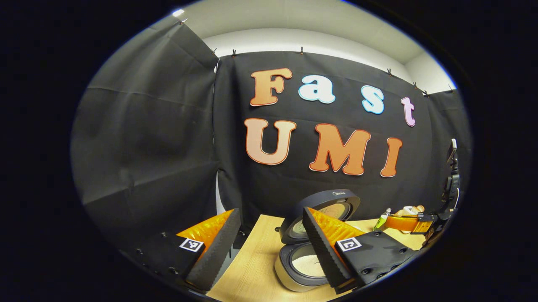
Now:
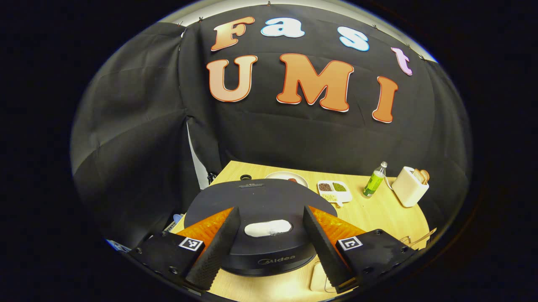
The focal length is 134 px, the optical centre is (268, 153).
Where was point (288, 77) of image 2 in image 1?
[320, 147]
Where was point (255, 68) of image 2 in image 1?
[293, 135]
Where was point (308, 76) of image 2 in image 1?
[336, 146]
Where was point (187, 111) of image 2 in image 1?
[219, 164]
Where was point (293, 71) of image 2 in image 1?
[325, 142]
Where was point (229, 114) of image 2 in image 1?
[262, 174]
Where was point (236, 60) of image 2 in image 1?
[276, 124]
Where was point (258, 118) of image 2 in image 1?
[291, 180]
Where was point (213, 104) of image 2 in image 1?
[246, 161]
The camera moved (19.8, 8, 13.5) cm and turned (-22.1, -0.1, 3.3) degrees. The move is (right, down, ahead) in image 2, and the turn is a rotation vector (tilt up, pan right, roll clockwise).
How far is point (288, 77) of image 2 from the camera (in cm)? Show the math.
Same point in image 1: (320, 147)
Lens distortion: too large to triangulate
Estimated depth ≈ 53.8 cm
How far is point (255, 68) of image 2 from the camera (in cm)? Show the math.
Same point in image 1: (293, 135)
Lens distortion: too large to triangulate
Estimated depth ≈ 54.7 cm
